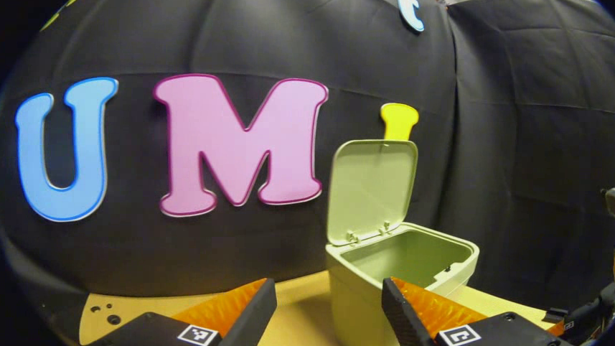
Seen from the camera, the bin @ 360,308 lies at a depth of 26.8 cm.
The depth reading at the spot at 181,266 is 42.3 cm.
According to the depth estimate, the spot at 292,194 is 49.3 cm from the camera.
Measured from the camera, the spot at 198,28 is 33.2 cm away.
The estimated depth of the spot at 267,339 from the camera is 36.6 cm.
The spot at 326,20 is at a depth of 45.8 cm.
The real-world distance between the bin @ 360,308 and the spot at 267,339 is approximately 26.7 cm.
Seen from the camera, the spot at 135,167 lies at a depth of 32.8 cm.
